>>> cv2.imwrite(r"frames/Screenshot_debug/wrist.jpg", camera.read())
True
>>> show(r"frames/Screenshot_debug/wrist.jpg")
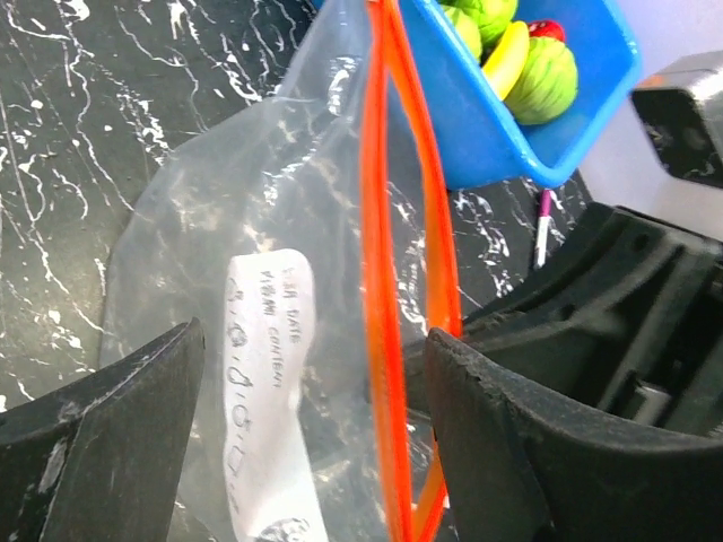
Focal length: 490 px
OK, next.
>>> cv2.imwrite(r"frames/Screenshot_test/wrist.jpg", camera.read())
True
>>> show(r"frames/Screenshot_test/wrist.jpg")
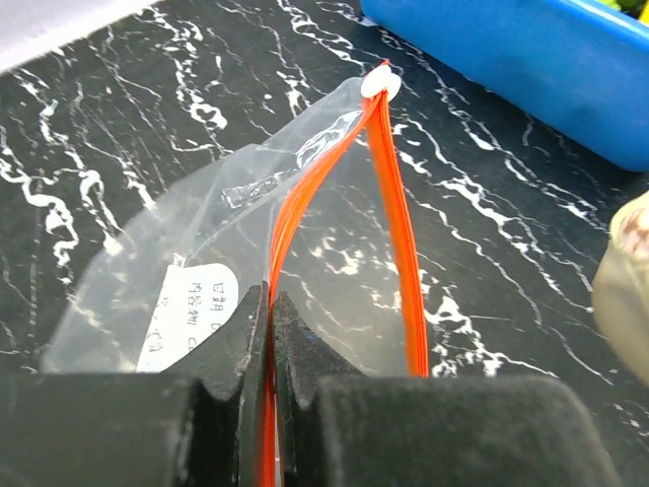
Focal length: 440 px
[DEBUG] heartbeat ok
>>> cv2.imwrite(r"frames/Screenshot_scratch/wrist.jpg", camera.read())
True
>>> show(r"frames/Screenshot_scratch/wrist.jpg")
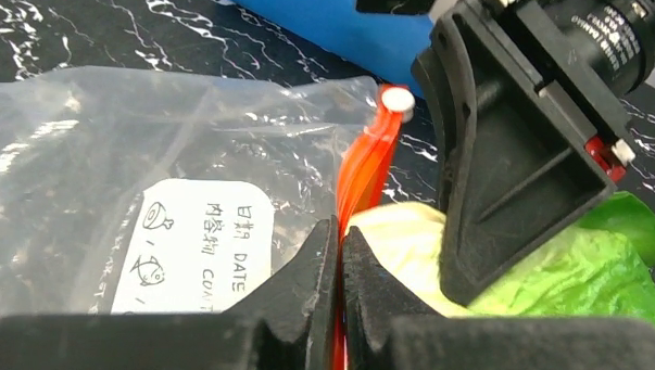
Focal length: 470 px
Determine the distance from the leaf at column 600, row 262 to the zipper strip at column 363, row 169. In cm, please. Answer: 11.3 cm
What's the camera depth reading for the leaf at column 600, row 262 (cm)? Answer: 19.5 cm
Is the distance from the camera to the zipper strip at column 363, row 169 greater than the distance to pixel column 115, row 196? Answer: no
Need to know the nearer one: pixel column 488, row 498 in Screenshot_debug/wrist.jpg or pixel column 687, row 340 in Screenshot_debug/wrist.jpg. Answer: pixel column 488, row 498 in Screenshot_debug/wrist.jpg
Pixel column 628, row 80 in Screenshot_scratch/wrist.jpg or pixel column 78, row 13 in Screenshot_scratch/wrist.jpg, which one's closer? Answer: pixel column 628, row 80 in Screenshot_scratch/wrist.jpg
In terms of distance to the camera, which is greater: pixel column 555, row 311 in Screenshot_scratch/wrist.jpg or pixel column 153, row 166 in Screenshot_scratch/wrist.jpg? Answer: pixel column 153, row 166 in Screenshot_scratch/wrist.jpg
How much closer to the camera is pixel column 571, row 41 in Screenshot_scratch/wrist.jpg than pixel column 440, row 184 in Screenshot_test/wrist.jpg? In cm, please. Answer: 21.3 cm
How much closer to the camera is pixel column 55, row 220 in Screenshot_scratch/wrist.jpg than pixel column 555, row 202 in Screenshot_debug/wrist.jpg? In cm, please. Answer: 31.4 cm
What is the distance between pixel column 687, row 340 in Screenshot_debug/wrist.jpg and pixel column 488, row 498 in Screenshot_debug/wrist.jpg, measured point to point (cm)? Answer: 11.8 cm
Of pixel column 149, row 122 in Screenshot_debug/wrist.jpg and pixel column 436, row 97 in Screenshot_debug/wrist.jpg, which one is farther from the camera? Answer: pixel column 436, row 97 in Screenshot_debug/wrist.jpg
